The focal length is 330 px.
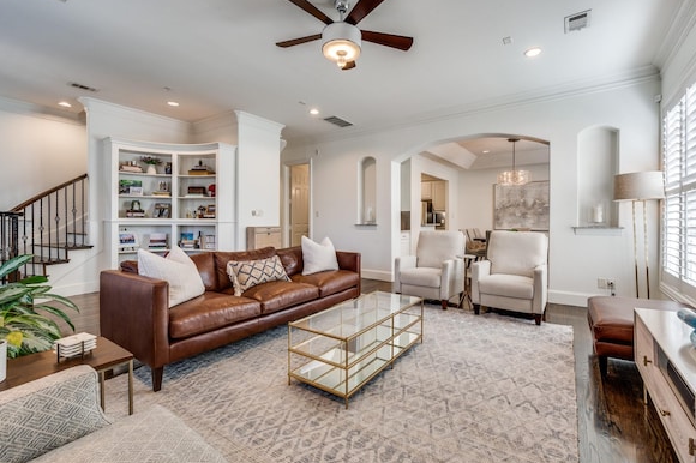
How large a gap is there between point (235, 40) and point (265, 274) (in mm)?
2305

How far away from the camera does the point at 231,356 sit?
9.01 feet

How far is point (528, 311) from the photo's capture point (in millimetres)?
3387

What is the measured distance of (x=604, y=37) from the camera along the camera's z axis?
9.81ft

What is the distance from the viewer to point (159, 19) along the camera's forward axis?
2.90 m

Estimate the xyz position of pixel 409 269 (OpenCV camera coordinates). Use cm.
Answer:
(82, 49, 431)

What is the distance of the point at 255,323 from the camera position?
2.85 metres

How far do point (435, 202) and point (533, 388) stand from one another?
7358 mm

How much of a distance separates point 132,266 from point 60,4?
221 centimetres

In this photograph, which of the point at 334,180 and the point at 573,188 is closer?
the point at 573,188

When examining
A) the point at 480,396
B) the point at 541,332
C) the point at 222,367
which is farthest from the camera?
the point at 541,332

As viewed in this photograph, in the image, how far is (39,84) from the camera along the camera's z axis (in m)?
4.46

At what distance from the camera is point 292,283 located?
3401 millimetres

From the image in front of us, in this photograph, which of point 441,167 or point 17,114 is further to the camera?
point 441,167

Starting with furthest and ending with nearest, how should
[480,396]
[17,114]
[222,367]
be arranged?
[17,114] → [222,367] → [480,396]

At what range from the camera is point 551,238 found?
14.0 ft

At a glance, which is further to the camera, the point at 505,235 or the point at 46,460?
the point at 505,235

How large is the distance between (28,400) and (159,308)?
4.13 feet

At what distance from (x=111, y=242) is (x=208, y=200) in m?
1.47

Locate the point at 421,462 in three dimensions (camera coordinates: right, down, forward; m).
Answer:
(0.35, 1.07, 1.55)

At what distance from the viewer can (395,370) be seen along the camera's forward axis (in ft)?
8.02

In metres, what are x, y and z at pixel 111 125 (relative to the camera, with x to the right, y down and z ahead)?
(-3.58, -1.62, 5.16)

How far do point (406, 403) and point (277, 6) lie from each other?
122 inches
